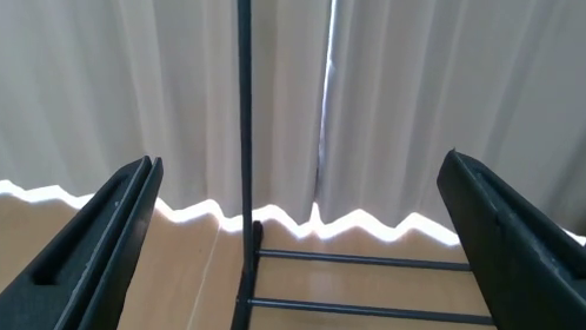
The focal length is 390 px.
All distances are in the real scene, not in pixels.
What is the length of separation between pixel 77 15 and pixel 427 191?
1017 mm

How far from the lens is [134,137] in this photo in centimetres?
108.7

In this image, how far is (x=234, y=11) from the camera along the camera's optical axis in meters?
0.859

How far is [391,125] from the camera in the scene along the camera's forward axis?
997mm

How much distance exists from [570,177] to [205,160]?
0.979m

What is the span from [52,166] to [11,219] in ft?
0.664

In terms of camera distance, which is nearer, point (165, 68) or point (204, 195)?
point (165, 68)

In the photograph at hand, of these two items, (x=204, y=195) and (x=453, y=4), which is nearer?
(x=453, y=4)

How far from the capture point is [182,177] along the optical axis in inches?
44.23

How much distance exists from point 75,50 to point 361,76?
720 mm

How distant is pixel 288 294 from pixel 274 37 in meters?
0.630

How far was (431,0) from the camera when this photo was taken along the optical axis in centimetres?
83.1

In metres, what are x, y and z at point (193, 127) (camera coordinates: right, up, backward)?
(-0.280, 0.103, -1.052)

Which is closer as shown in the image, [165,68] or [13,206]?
[165,68]

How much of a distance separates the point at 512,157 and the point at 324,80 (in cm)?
53.0

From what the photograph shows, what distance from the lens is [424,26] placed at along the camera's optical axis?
85.8 cm

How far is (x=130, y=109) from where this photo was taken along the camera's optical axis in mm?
1044

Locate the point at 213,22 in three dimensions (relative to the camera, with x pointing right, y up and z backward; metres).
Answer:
(-0.187, 0.328, -0.887)

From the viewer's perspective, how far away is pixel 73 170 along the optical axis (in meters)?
1.138

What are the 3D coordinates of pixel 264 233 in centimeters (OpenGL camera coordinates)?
(-8.9, -20.4, -112.2)

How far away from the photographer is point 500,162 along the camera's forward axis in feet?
3.372
